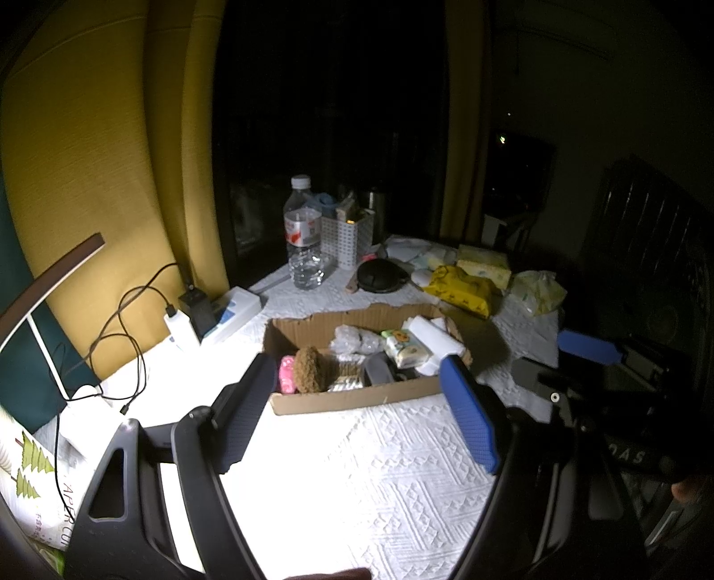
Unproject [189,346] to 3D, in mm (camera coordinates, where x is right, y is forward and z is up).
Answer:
(-249, 354, -89)

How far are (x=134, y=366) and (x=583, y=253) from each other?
7.909ft

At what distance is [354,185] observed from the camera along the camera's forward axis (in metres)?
0.658

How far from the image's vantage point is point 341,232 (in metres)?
0.574

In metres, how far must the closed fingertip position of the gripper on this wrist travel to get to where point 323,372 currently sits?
0.222

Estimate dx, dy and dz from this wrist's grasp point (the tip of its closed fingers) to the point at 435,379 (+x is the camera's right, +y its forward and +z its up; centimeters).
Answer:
(10.0, 18.2, -7.7)

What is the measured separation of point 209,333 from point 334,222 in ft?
1.096

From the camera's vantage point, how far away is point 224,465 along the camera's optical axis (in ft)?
0.213

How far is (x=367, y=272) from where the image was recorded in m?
0.534

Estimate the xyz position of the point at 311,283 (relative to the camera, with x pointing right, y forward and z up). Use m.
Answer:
(-0.087, 0.546, 0.008)

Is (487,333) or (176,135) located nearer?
(176,135)

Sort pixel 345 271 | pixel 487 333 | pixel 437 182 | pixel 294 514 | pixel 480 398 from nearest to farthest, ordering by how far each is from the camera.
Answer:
pixel 480 398, pixel 294 514, pixel 487 333, pixel 345 271, pixel 437 182

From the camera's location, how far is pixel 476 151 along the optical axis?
80.6cm

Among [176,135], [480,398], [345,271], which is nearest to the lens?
[480,398]

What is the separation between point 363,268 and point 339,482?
1.289 ft

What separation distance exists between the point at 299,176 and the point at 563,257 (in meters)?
2.118

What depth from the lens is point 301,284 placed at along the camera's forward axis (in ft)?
1.780

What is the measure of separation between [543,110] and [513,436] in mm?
2177

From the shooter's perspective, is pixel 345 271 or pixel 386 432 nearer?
pixel 386 432

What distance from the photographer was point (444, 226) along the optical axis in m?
0.936

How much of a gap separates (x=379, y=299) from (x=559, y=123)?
1959 mm

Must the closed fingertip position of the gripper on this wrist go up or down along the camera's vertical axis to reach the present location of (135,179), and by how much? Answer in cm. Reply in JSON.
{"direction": "up", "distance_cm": 16.3}

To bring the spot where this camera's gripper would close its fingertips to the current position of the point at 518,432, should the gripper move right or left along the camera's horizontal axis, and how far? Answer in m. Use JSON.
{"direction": "right", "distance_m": 0.053}

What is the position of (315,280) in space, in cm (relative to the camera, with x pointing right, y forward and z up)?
(-7.8, 54.9, 1.6)

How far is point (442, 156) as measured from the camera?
81.1cm

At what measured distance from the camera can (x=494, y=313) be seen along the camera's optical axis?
507mm

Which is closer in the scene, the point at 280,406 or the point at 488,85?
the point at 280,406
